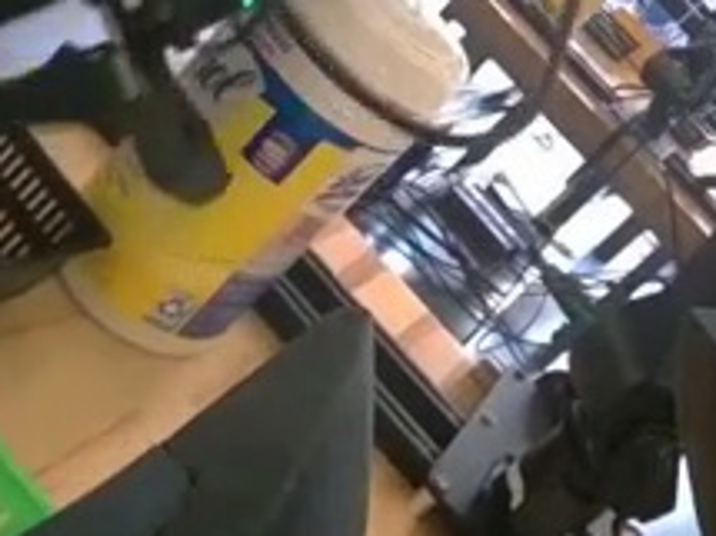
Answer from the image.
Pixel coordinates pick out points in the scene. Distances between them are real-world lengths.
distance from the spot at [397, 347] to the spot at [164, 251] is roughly 244mm
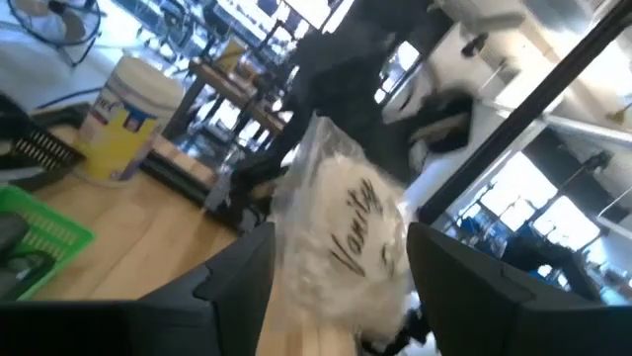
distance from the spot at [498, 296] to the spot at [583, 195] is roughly 5906mm
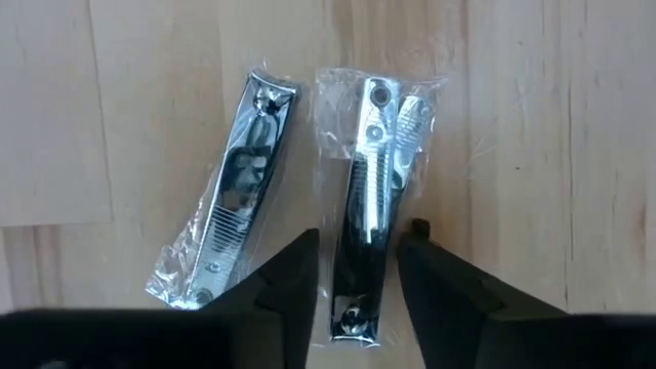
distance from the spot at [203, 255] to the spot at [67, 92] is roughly 73mm
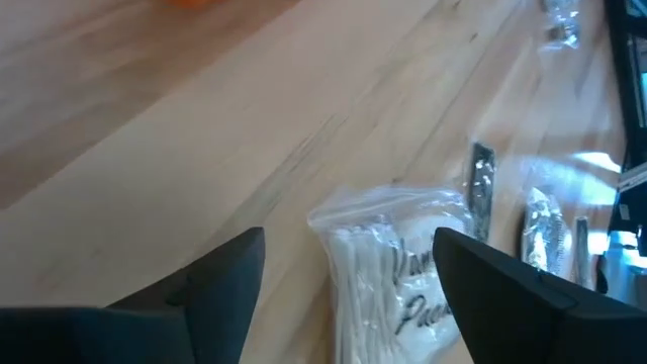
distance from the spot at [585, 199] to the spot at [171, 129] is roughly 492mm
